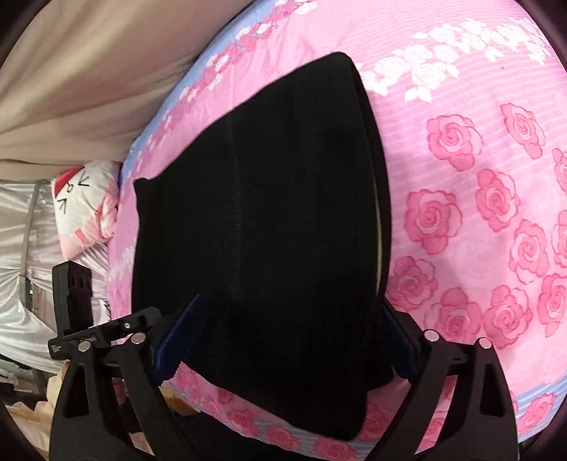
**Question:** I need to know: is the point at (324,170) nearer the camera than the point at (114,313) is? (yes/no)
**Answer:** yes

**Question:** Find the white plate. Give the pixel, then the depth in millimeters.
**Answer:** no white plate visible

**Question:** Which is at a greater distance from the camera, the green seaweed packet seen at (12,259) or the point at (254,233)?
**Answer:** green seaweed packet not found

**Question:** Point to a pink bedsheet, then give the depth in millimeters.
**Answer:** (460,149), 86mm

